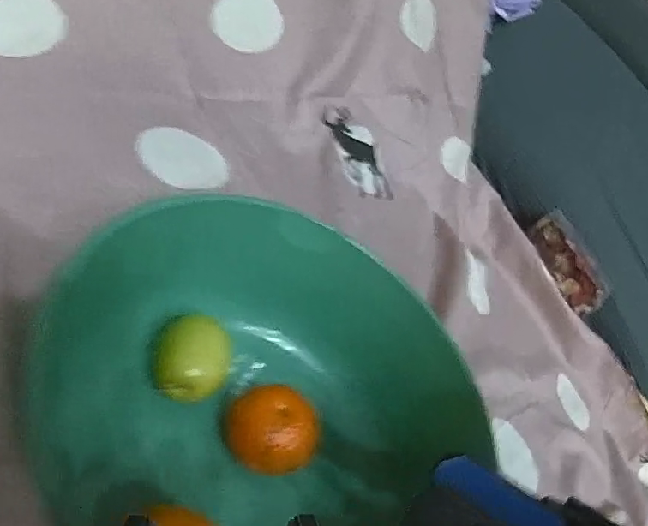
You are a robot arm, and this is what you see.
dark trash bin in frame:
no
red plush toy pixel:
not in this picture
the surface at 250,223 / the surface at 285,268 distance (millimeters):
34
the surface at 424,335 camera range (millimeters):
269
